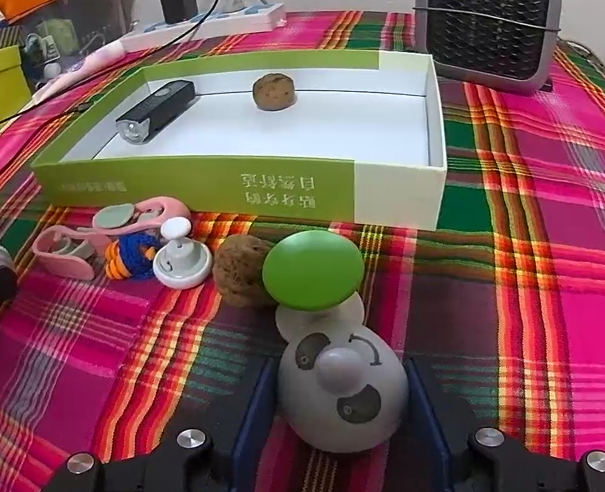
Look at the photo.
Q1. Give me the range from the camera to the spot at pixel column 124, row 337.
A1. Roughly 14.7 centimeters.

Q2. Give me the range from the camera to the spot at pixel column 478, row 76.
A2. Roughly 26.4 centimeters.

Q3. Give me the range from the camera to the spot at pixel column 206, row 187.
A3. Roughly 18.1 centimeters.

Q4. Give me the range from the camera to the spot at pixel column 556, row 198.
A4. Roughly 17.7 centimeters.

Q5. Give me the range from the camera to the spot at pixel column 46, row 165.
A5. Roughly 19.3 centimeters.

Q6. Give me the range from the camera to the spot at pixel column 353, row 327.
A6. Roughly 11.8 centimeters.

